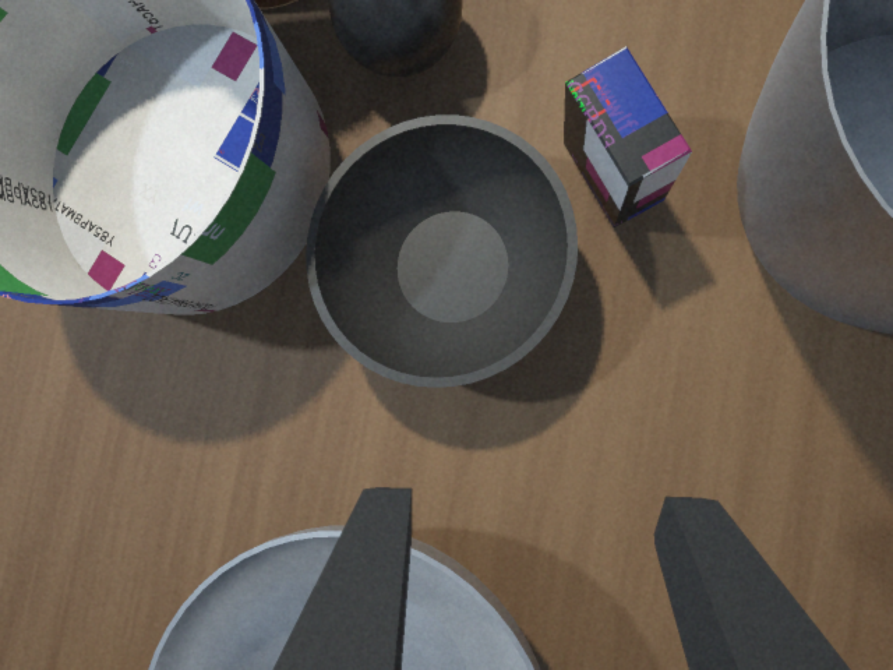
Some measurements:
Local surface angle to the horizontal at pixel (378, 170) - 64 degrees
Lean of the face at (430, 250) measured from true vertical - 90 degrees
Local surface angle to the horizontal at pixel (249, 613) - 42 degrees
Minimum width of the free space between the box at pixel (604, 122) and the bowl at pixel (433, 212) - 13 millimetres
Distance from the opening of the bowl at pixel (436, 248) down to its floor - 32 millimetres
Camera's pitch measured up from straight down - 11 degrees
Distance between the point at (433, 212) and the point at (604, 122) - 79 millimetres
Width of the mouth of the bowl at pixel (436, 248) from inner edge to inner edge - 87 millimetres
